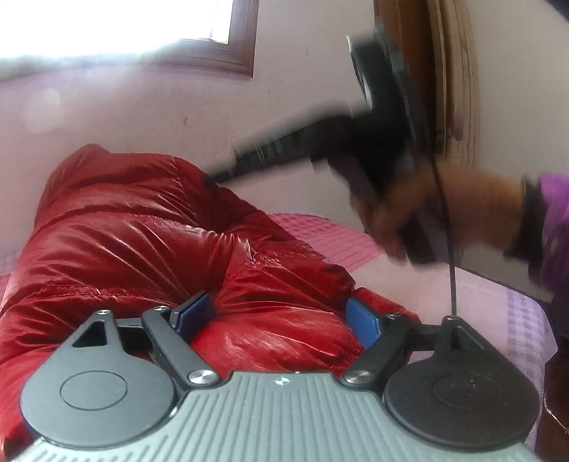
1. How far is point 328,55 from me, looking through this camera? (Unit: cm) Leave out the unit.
63.3
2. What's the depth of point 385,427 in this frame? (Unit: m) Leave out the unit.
0.042
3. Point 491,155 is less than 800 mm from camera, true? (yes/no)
no
